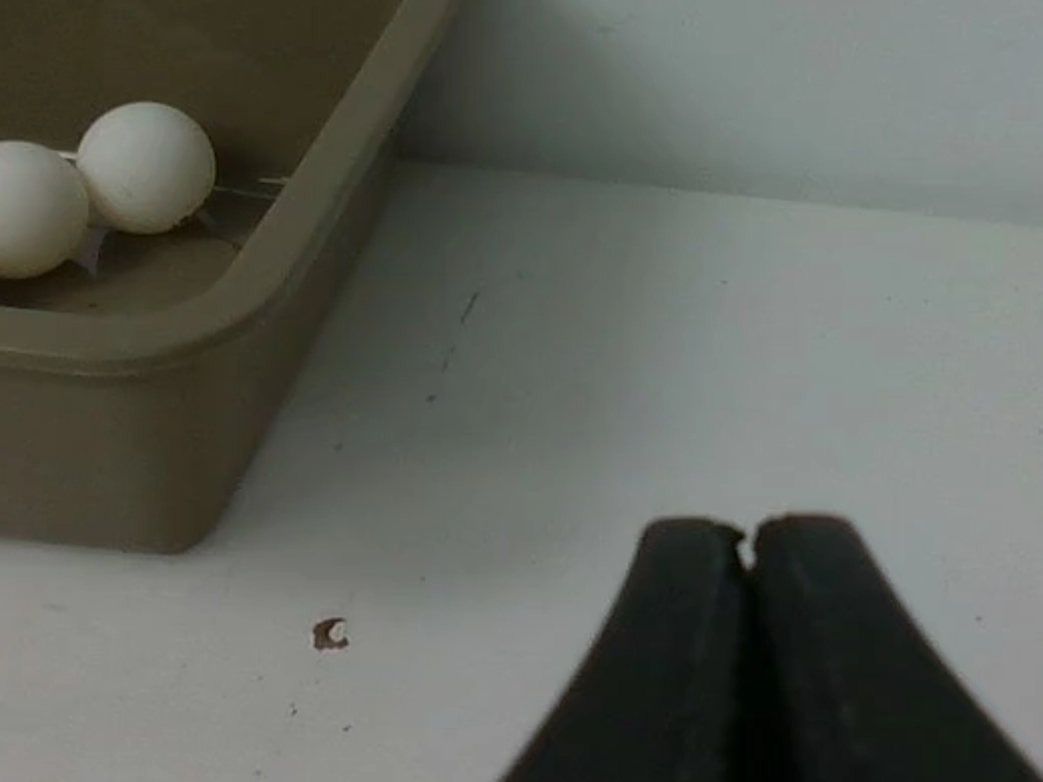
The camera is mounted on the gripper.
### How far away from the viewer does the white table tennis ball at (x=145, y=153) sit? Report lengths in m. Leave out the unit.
0.542

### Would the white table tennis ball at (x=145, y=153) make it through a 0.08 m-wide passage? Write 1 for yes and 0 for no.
1

